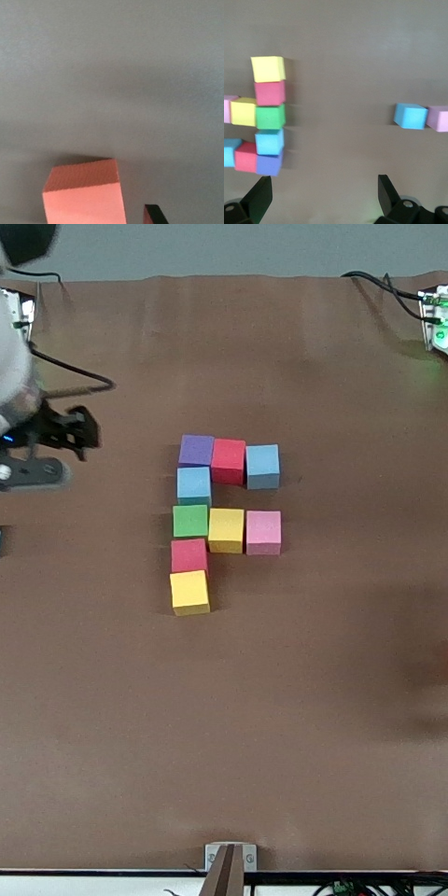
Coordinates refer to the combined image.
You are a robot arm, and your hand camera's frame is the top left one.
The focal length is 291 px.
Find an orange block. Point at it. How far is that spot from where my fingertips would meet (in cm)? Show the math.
Where the fingertips would meet: at (57, 221), depth ≈ 16.4 cm
Orange block: at (85, 212), depth ≈ 21.9 cm
Ahead = object depth - fingertip depth = 21.9 - 16.4 = 5.5 cm
Right of the fingertips ≈ 1.7 cm
Down from the fingertips ≈ 1.5 cm
Straight-line distance = √(ahead² + right² + down²) = √(5.5² + 1.7² + 1.5²) = 5.9 cm
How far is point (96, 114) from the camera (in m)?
0.267
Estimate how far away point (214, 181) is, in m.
0.273
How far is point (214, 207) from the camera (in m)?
0.277
